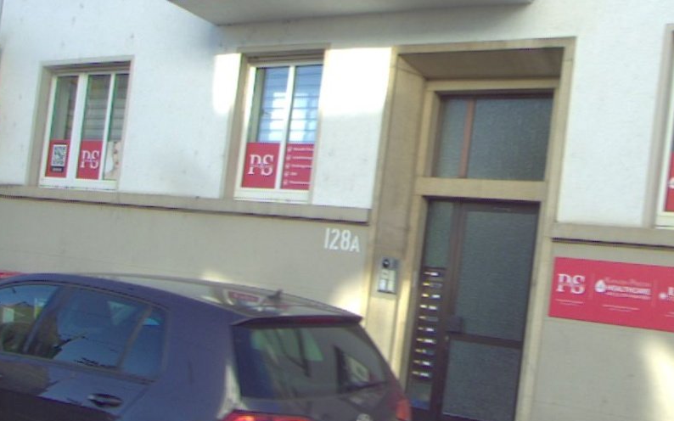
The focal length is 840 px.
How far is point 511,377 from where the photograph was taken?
7.82m

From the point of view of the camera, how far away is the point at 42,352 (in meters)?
4.54

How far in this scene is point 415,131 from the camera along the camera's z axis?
855cm

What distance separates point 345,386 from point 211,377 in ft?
2.47

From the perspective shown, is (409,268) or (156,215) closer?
(409,268)

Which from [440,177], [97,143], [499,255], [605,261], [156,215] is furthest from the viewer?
[97,143]

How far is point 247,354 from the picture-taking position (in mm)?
3939

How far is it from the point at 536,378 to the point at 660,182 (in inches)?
75.0

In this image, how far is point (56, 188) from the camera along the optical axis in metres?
11.5

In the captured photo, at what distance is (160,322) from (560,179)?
14.0ft

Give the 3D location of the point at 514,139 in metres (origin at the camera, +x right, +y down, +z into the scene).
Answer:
(1.74, -0.66, 8.19)

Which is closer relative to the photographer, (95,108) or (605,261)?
(605,261)

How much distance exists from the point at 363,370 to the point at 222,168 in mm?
5476

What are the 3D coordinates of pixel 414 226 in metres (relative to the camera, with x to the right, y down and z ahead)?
(0.80, 0.16, 8.50)

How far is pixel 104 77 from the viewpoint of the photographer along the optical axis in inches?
442

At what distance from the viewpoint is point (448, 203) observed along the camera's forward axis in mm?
8513

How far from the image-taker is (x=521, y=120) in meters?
8.22

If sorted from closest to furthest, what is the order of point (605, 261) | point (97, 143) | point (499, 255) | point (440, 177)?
point (605, 261), point (499, 255), point (440, 177), point (97, 143)

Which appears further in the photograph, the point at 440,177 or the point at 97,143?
the point at 97,143

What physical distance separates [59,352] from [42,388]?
0.64 ft

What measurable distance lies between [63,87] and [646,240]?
845 centimetres

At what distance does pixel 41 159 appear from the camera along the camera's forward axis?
11.7 m

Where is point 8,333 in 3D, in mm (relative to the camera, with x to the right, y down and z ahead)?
(-1826, 667, 4740)
